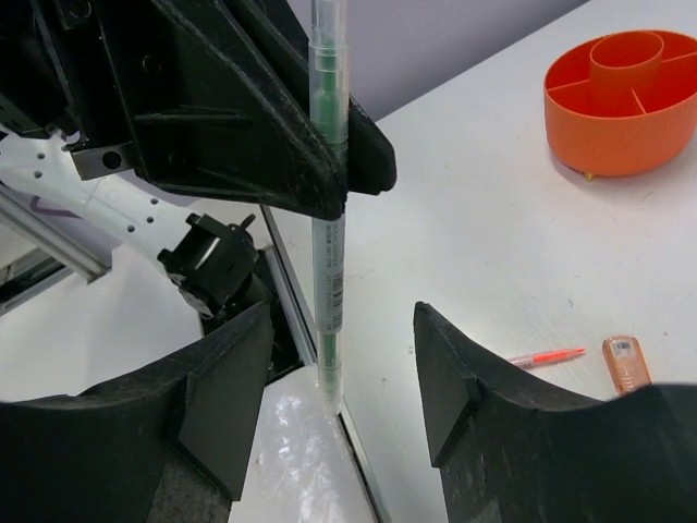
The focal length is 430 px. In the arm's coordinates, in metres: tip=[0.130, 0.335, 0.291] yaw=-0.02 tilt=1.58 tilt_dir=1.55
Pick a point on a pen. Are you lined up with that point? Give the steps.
Pen: pixel (542, 359)
Going straight down, the gripper lands at: (341, 313)
Offset right in the image: about 0.079 m
Offset up in the image: about 0.098 m, after correcting for the viewing angle (in raw pixels, the point is below the landing spot)
Image right, in the arm's axes = (cos(yaw), sin(yaw)) = (cos(-0.02), sin(-0.02)) = (1.000, -0.020)
Image up, in the arm's axes = (-sin(yaw), cos(yaw)) = (0.020, 1.000)
Move = offset right * image right + offset up * image up = 0.079 * (1.000, -0.020) + 0.098 * (0.020, 1.000) = (0.081, 0.096) m
Target = tip + move = (0.130, 0.335) + (0.081, 0.096) = (0.211, 0.431) m
Length of the move = sqrt(0.081^2 + 0.096^2) = 0.126 m
Lined up (within 0.02 m)? 0.126 >= 0.02, so no
